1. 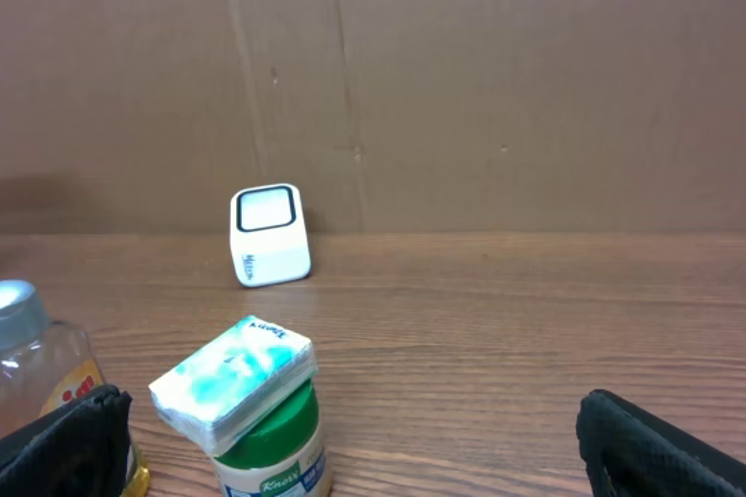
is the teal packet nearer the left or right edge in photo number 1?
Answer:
Left.
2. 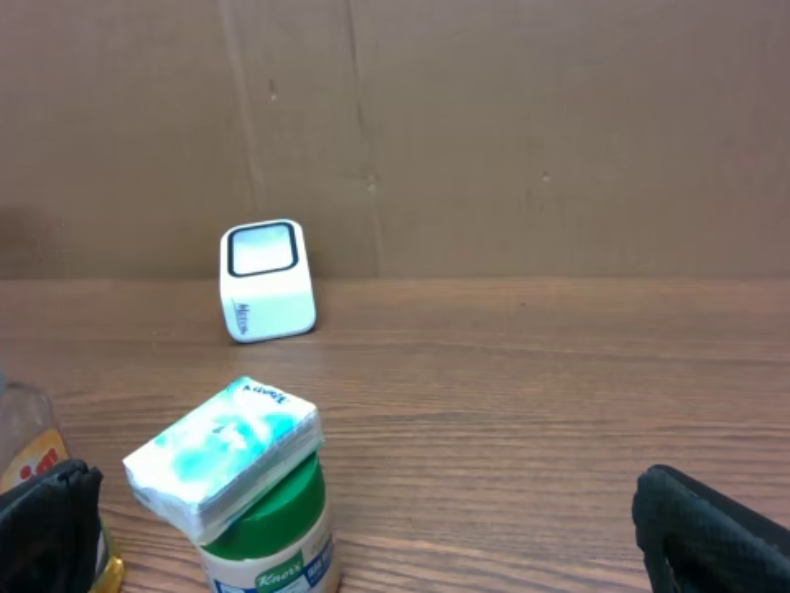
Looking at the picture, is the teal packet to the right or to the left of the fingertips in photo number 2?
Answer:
Left.
